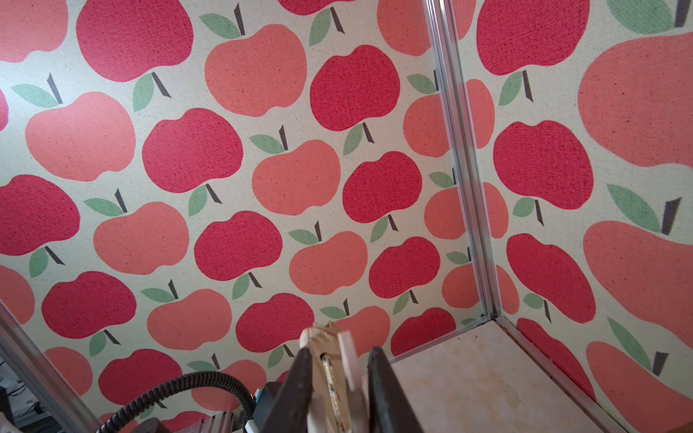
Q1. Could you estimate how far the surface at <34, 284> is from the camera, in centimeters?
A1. 55.6cm

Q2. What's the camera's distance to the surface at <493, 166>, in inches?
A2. 22.2in

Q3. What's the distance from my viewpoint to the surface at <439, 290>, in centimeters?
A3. 73.0cm

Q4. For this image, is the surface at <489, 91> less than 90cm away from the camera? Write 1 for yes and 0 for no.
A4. 1

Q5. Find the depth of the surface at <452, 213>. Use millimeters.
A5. 669mm

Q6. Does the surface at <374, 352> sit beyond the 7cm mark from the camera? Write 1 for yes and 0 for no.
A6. 1

